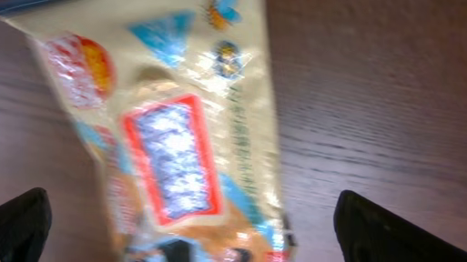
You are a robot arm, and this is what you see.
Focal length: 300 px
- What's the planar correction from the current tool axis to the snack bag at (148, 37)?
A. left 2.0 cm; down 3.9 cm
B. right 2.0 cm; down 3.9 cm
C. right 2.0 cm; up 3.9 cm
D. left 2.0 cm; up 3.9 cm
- D
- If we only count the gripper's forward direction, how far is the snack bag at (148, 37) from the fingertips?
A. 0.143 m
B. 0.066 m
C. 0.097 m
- B
